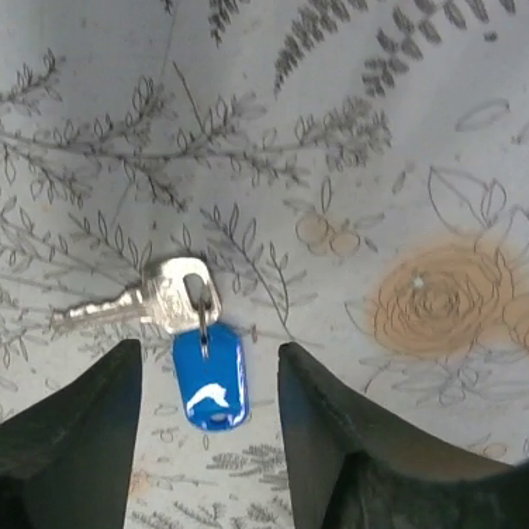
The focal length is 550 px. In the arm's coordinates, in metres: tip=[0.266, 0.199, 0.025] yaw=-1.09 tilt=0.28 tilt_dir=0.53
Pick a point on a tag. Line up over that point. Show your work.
Tag: pixel (211, 380)
Where the gripper would land: (210, 308)
Offset right in the image ≈ 0.001 m
Offset up in the image ≈ -0.022 m
Image right, in the arm's axes = (cos(yaw), sin(yaw)) = (cos(-1.09), sin(-1.09)) = (0.462, -0.887)
Image up, in the arm's axes = (-sin(yaw), cos(yaw)) = (0.887, 0.462)
Move = offset right * image right + offset up * image up = 0.001 * (0.462, -0.887) + (-0.022) * (0.887, 0.462) = (-0.019, -0.011) m
New position = tip + move = (0.266, 0.199) + (-0.019, -0.011) = (0.247, 0.188) m
Distance to move = sqrt((-0.019)^2 + (-0.011)^2) = 0.022 m
Lined up already (within 0.02 m)? 0.022 >= 0.02, so no
